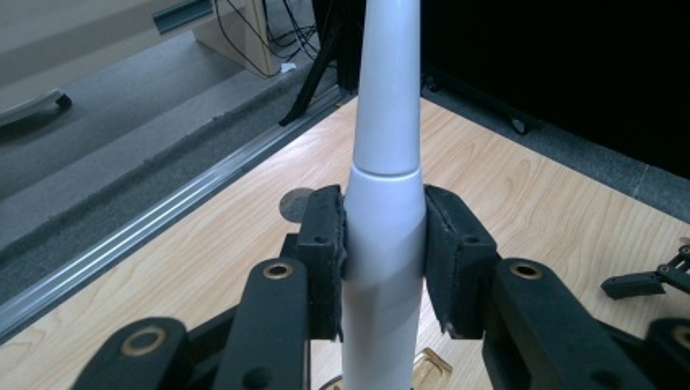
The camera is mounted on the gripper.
* **foreground pick, the surface at <558, 140> vs the surface at <378, 44>:** the surface at <378, 44>
* **the surface at <541, 173> camera distance:** 0.415 m
* **the surface at <508, 290> ↔ the surface at <541, 173> distance:** 0.406 m
* **Distance (the surface at <433, 125>, the surface at <558, 140>):** 1.095 m
